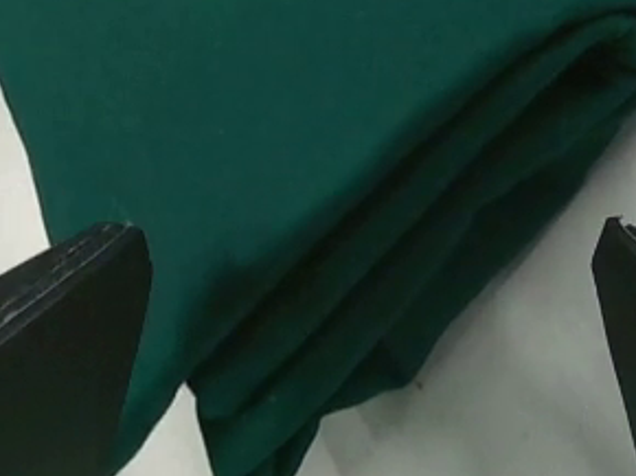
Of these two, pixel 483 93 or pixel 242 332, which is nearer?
pixel 483 93

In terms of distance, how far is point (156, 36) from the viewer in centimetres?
20.2

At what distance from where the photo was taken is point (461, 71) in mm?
141

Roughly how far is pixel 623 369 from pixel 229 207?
78 mm

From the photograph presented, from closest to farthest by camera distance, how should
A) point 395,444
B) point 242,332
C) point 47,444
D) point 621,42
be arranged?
point 47,444
point 621,42
point 242,332
point 395,444

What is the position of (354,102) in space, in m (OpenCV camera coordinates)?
(0.007, -0.025, 0.154)

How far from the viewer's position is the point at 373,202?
0.156m

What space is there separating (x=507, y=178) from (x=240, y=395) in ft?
0.226

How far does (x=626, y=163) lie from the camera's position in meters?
0.165

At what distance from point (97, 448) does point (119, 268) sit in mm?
29

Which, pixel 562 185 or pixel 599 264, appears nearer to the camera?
pixel 599 264

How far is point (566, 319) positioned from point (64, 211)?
0.411ft

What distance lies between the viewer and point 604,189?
0.554ft

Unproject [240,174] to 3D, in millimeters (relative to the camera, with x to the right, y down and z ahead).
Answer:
(-15, -13, 170)

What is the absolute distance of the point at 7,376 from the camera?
0.106 meters

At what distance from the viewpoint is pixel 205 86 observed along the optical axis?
18.5 cm

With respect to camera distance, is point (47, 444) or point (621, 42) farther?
point (621, 42)

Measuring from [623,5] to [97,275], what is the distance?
0.094 meters

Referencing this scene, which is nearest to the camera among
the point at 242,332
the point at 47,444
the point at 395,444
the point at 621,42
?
the point at 47,444

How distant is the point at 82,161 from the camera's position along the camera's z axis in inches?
8.59

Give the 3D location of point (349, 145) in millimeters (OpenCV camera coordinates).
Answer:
(6, -16, 152)

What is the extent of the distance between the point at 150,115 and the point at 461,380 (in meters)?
0.092

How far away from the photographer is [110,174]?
20.5cm
